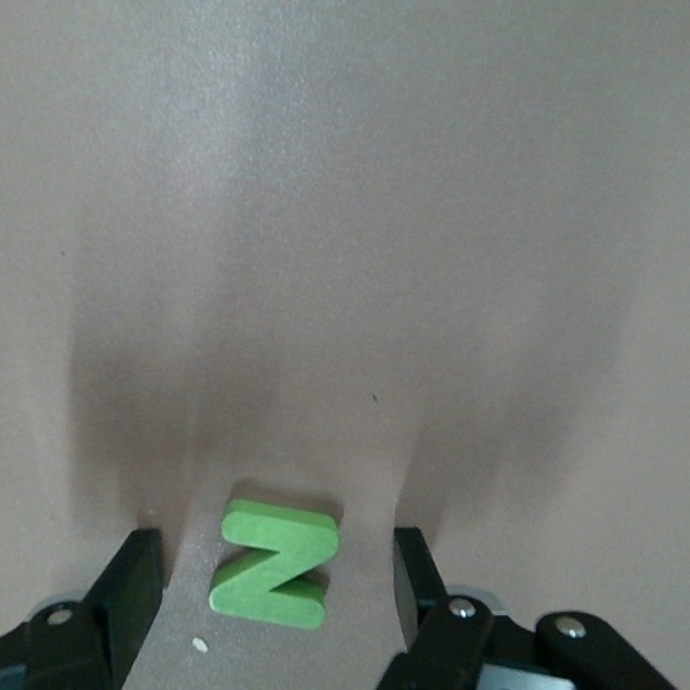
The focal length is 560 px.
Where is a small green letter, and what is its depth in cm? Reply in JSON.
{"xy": [259, 588], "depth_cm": 15.0}
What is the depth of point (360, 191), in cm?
14.5
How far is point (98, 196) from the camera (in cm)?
14.3
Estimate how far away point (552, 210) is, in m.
0.15
